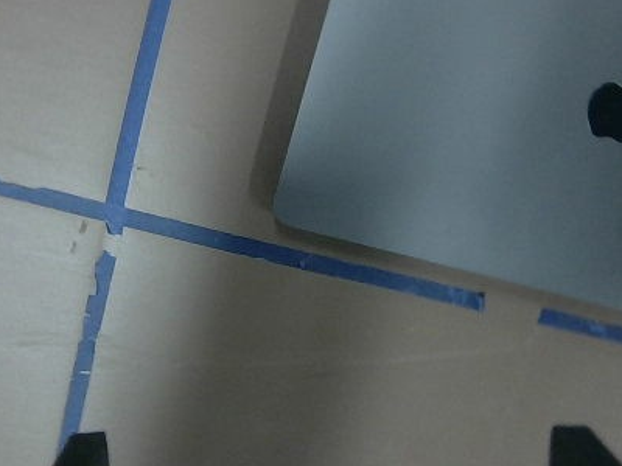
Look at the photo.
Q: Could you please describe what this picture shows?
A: A flat, grey-blue object with rounded corners and a dark mark at the edge of the view rests on a pale surface marked with strips of blue tape, with dark gripper tips in the bottom corners.
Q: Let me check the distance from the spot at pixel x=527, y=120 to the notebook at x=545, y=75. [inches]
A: 0.9 inches.
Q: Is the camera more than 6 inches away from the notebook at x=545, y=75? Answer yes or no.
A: Yes.
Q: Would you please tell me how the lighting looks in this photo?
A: The lighting is rather dim, with soft shadows.
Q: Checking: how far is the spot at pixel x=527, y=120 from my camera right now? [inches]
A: 14.7 inches.
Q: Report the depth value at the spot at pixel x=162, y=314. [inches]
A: 15.5 inches.
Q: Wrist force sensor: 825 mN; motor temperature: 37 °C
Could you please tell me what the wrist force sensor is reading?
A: The wrist force sensor reads 825 mN.
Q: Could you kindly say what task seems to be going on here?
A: Unclear; perhaps approaching a flat object.
